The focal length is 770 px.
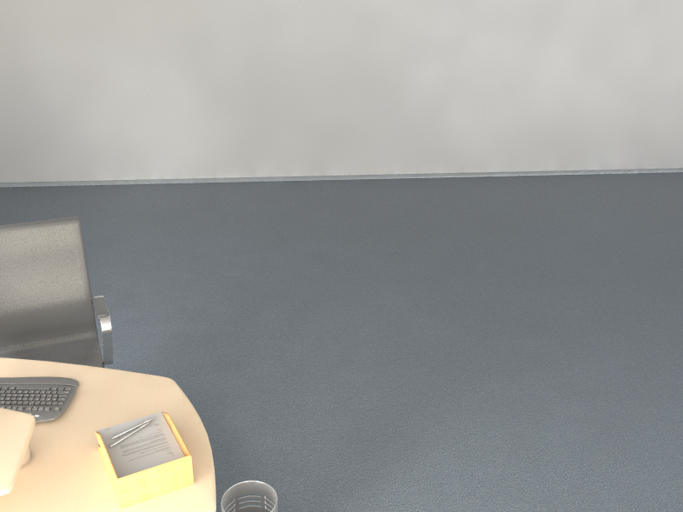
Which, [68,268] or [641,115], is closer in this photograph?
[68,268]

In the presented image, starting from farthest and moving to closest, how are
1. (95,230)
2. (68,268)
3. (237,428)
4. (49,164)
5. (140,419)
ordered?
(49,164) → (95,230) → (237,428) → (68,268) → (140,419)

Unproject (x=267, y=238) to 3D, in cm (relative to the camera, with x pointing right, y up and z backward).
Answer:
(-54, 13, -571)

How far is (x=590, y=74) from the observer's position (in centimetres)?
666

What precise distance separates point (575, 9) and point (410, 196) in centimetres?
209

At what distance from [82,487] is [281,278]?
2.83m

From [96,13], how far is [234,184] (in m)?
1.69

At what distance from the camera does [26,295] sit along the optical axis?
3400 mm

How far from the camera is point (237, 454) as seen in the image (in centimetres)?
363

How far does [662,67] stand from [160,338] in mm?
4964

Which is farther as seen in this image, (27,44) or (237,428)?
(27,44)

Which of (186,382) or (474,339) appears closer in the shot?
(186,382)

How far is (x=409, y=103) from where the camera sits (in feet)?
21.6

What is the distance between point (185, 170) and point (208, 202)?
1.66 ft

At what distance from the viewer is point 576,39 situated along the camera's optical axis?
6.51 m

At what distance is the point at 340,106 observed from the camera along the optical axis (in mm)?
6524

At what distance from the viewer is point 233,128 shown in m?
6.50

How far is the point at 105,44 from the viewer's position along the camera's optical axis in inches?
239

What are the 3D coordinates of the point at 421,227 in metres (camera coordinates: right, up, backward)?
(0.62, 0.22, -5.94)

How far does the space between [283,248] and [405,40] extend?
210 centimetres

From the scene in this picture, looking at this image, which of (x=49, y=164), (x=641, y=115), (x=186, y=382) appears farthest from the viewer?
(x=641, y=115)

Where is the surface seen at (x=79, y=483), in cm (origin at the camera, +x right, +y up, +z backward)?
(-82, -71, -244)

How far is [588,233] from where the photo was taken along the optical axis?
5.91 meters
